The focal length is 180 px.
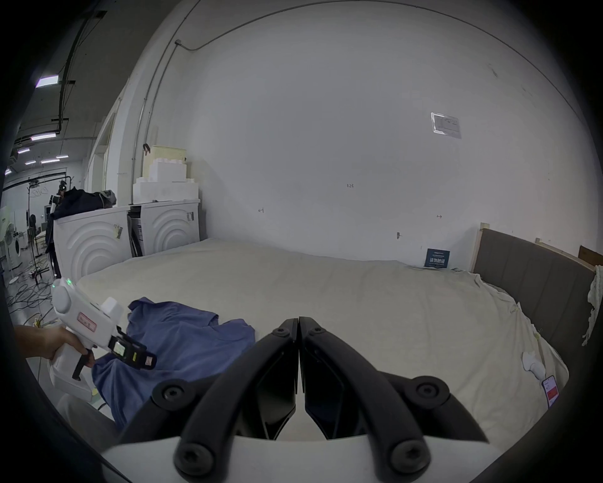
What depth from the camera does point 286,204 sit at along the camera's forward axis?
4.059ft

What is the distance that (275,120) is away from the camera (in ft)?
3.700

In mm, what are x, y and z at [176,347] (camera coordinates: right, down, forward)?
(-309, 261, 319)

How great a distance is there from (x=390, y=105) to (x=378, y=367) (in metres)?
1.358

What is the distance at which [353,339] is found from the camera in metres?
0.413

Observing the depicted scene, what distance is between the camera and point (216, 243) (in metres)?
1.233

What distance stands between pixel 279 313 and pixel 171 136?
238.8 cm

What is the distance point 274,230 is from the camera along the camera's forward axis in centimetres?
130.6

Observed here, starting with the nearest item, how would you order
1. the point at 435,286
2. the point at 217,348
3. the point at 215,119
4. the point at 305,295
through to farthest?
the point at 217,348, the point at 305,295, the point at 435,286, the point at 215,119

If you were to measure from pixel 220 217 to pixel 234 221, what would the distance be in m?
0.167

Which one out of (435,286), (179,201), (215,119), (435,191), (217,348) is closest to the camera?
(217,348)

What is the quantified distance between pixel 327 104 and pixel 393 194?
76.6cm

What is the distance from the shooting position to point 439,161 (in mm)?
835

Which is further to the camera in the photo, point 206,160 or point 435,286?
point 206,160

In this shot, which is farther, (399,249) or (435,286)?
(399,249)

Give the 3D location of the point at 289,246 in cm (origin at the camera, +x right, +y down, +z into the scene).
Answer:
(-8.8, 3.4, 129.2)

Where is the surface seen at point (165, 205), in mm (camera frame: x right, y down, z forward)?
(-1003, -268, 1046)

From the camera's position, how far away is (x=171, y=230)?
113.4 centimetres

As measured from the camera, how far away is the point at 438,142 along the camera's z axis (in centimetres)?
80.7

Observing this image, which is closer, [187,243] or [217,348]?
[217,348]

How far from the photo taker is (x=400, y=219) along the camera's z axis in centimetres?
100.6

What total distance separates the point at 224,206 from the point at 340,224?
0.992 m

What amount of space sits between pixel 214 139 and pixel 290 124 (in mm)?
767
